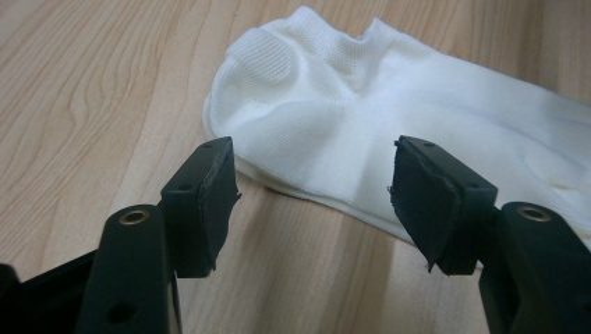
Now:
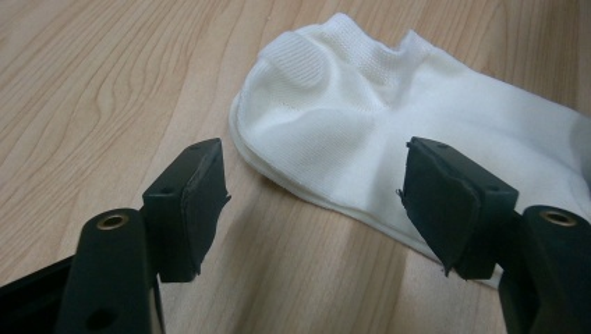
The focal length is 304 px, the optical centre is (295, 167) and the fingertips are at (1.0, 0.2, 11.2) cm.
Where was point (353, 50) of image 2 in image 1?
[318, 42]
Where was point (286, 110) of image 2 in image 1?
[257, 105]
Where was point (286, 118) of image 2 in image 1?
[258, 114]
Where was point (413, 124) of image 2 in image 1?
[382, 110]
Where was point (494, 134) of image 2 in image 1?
[459, 112]
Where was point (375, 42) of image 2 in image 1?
[339, 33]
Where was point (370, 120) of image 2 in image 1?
[339, 109]
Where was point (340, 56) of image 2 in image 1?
[307, 48]
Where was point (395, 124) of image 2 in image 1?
[364, 111]
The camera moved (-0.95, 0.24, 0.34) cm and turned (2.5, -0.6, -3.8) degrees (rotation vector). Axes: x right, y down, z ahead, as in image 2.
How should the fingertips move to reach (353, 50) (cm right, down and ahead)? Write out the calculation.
In image 1: (318, 42)
Lens distortion: small
With the camera's turn undone = (318, 42) rotated by (-2.5, 0.6, 3.8) degrees = (328, 59)
Disparity in x = 328 - 353 = -25 px
Pixels from centre = 328 - 295 = 33 px
Depth = (focal length · move right - pixels from centre · move ahead) / disparity = (304 · (-0.95) - 33 · 0.34) / (-25) = (-288.8 - 11.22) / (-25) = -300.02 / (-25) = 12.0 cm
Right of the camera = (x - centre x) · depth / focal length = (353 - 295) · 12.0 / 304 = 2.3 cm
Down from the camera = (y - centre y) · depth / focal length = (50 - 167) · 12.0 / 304 = -4.6 cm
From the fingertips = (right, down, depth) - fingertips = (2.3, -4.6, 12.0) - (1.0, 0.2, 11.2) = (1.3, -4.8, 0.8) cm
Between the fingers? no
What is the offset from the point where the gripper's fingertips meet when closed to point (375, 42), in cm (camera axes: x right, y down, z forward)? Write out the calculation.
In image 1: (339, 33)
Lens distortion: small
With the camera's turn undone = (339, 33) rotated by (-2.5, 0.6, 3.8) degrees = (350, 52)
Disparity in x = 350 - 375 = -25 px
Pixels from centre = 350 - 295 = 55 px
Depth = (focal length · move right - pixels from centre · move ahead) / disparity = (304 · (-0.95) - 55 · 0.34) / (-25) = (-288.8 - 18.7) / (-25) = -307.5 / (-25) = 12.3 cm
Right of the camera = (x - centre x) · depth / focal length = (375 - 295) · 12.3 / 304 = 3.2 cm
Down from the camera = (y - centre y) · depth / focal length = (42 - 167) · 12.3 / 304 = -5.1 cm
From the fingertips = (right, down, depth) - fingertips = (3.2, -5.1, 12.3) - (1.0, 0.2, 11.2) = (2.2, -5.3, 1.1) cm
Between the fingers? no
